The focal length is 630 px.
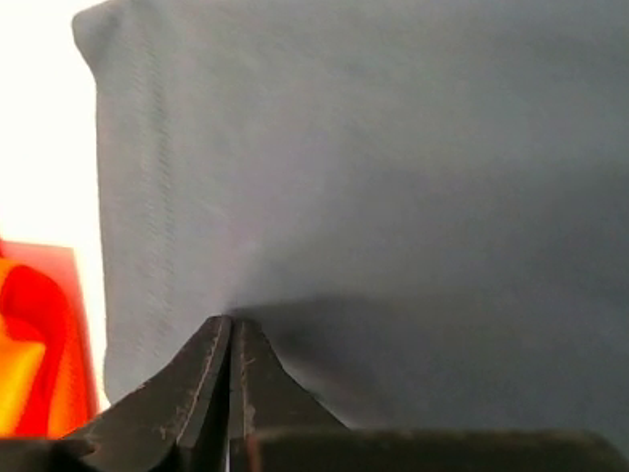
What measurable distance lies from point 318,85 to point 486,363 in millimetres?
65

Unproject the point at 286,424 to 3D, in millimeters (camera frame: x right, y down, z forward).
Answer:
(-4, 25, 82)

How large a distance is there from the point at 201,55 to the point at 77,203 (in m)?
0.07

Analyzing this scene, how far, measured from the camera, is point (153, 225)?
0.524 feet

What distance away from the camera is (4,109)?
0.19 metres

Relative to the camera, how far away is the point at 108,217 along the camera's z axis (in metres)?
0.17

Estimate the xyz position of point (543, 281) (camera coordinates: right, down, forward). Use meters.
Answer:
(0.041, 0.008, 0.116)

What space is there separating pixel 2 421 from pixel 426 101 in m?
0.15

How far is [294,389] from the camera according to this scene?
0.10m

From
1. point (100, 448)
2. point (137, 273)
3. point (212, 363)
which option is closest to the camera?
point (100, 448)

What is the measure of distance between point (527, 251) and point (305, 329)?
0.163 feet

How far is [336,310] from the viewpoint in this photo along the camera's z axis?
0.14 m

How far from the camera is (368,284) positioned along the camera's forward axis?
0.13 metres

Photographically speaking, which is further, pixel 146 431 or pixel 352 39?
pixel 352 39

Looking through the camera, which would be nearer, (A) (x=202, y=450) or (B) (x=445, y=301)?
(A) (x=202, y=450)

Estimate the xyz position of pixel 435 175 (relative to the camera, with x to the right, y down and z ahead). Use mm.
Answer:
(23, -11, 121)

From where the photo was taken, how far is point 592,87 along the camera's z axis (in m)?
0.11

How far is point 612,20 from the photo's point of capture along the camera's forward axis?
0.11 m

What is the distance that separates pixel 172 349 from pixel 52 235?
0.195 ft

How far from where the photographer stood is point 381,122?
0.12 metres

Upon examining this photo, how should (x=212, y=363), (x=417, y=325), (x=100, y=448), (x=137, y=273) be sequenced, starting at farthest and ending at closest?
(x=137, y=273) > (x=417, y=325) > (x=212, y=363) > (x=100, y=448)

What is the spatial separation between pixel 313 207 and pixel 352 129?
0.02 meters
